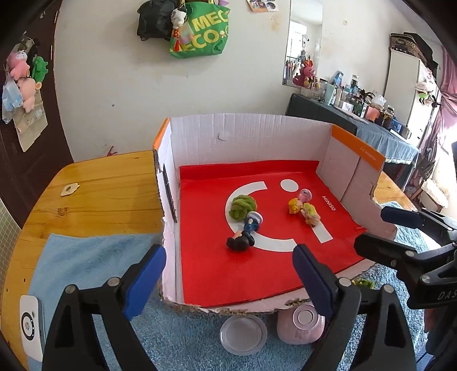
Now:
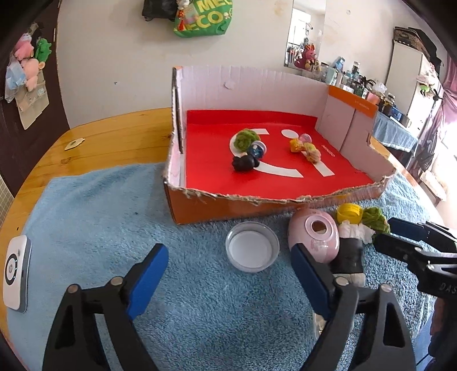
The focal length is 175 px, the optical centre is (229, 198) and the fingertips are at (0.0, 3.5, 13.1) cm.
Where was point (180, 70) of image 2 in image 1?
[168, 124]
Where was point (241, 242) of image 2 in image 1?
[234, 329]
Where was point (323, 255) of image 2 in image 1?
[306, 341]
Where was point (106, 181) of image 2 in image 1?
[104, 255]
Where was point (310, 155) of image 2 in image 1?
[309, 219]
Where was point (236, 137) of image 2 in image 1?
[232, 206]
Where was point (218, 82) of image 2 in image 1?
[211, 133]
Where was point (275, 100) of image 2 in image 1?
[274, 147]
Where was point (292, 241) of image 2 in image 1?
[280, 330]
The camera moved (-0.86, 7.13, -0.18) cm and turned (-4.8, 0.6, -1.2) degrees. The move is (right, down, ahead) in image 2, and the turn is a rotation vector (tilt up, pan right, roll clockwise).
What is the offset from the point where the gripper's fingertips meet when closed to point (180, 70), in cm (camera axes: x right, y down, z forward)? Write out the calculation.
Match in image 1: (168, 124)
Lens distortion: too large to triangulate
Depth by eye ≈ 19.9 cm
Right of the camera ≈ -7.2 cm
Down from the camera ≈ -18.8 cm
Offset = (right, down, depth) − fingertips = (-7.2, -18.8, 19.9) − (0.0, 3.5, 13.1) = (-7.2, -22.3, 6.8) cm
Is that point where the fingertips would close? no
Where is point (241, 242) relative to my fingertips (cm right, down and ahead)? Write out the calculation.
Match in image 1: (234, 329)
Lens distortion: too large to triangulate
Depth by eye ≈ 13.6 cm
Right of the camera = (x − centre x) × depth ÷ focal length = (241 − 229) × 13.6 ÷ 175 = 0.9 cm
Down from the camera = (y − centre y) × depth ÷ focal length = (242 − 198) × 13.6 ÷ 175 = 3.4 cm
Offset = (right, down, depth) − fingertips = (0.9, 3.4, 13.6) − (0.0, 3.5, 13.1) = (0.9, -0.1, 0.5) cm
Is that point where the fingertips would close? maybe
